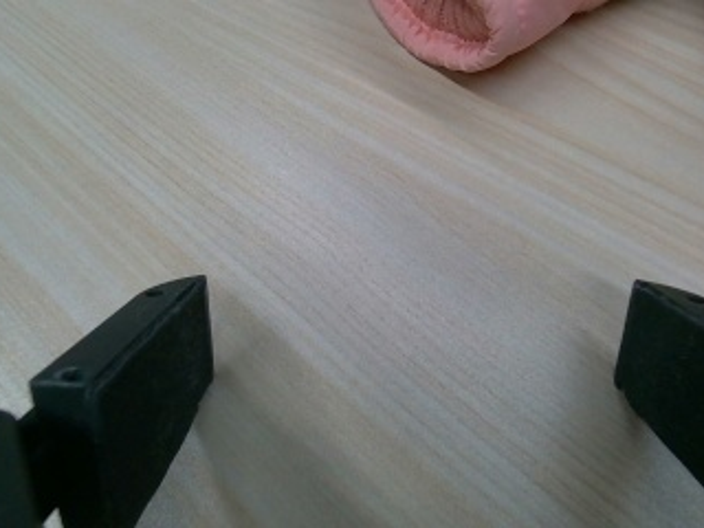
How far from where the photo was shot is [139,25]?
0.516ft

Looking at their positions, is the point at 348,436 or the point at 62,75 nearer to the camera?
the point at 348,436

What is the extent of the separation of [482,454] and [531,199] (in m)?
0.064

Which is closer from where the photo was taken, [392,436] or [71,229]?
[392,436]

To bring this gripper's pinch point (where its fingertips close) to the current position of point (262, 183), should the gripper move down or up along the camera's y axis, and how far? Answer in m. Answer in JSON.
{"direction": "up", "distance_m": 0.027}

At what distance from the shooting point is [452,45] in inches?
5.29

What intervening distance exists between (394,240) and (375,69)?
0.198 feet

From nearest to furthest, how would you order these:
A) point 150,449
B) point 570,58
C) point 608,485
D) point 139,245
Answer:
1. point 150,449
2. point 608,485
3. point 139,245
4. point 570,58

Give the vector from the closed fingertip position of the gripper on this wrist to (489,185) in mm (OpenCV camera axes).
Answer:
(23, -27, 11)

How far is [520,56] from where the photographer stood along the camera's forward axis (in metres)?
0.145

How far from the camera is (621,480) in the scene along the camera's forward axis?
0.294ft

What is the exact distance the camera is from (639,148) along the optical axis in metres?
0.127

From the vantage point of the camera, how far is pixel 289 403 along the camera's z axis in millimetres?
99

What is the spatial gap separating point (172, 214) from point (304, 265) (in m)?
0.037

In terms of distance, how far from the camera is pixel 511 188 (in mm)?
122

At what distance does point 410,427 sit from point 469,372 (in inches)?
0.67

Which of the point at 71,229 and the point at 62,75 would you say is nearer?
the point at 71,229

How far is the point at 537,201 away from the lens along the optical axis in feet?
0.393

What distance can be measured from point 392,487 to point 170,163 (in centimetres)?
9.8

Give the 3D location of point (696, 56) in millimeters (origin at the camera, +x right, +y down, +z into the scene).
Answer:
(106, -64, 143)

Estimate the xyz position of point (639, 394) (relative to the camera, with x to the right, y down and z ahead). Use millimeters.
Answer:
(51, 23, 83)

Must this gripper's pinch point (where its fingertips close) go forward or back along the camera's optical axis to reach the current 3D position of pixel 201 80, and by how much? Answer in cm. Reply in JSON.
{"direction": "forward", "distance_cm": 3.2}

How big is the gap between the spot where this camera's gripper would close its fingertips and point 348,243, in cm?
1.8

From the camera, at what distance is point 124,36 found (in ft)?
0.508

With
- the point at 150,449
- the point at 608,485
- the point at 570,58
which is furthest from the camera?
the point at 570,58

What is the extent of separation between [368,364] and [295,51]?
0.332 feet

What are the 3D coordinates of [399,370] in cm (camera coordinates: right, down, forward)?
(1.0, 2.3, 10.1)
